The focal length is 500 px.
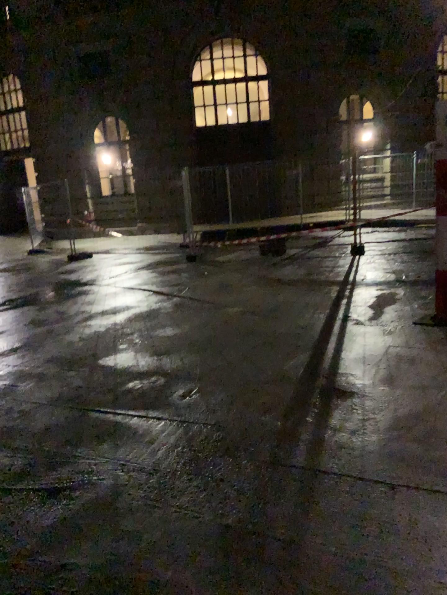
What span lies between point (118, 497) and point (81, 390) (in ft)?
4.70

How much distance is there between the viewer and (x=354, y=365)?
3.77 meters

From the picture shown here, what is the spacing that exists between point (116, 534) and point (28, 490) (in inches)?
24.1

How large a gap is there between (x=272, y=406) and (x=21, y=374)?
2117 mm

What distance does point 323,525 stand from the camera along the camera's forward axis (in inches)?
79.3

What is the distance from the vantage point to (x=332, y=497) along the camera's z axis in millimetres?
2197

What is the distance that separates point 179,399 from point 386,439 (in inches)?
53.3

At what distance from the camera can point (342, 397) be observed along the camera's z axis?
10.7 ft

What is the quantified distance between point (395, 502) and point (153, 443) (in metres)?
1.29

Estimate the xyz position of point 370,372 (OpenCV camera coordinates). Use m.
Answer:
(1.08, 0.59, 3.63)

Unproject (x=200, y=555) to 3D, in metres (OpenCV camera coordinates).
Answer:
(-0.08, 1.01, 1.89)

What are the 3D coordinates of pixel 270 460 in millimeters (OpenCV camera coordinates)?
(242, 864, 2529)

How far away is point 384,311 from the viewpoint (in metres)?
4.94

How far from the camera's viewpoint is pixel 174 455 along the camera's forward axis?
2627 mm

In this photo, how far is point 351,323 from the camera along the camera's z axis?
186 inches

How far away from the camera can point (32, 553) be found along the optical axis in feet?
6.49

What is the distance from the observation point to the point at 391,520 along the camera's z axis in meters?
2.01

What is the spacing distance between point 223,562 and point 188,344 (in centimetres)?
281
